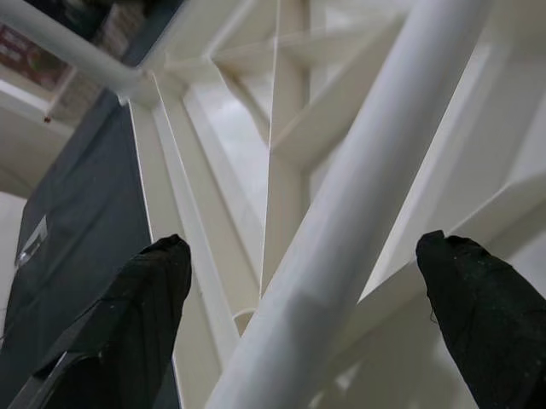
In camera coordinates, the point at column 30, row 313 has a depth of 23 inches.
The point at column 397, row 141 sits 4 inches from the camera.
The point at column 380, row 131 lies at a distance from the point at column 473, row 300 of about 2 inches.
Between the point at column 442, row 275 and the point at column 489, row 150, the greater distance from the camera belongs to the point at column 489, row 150.
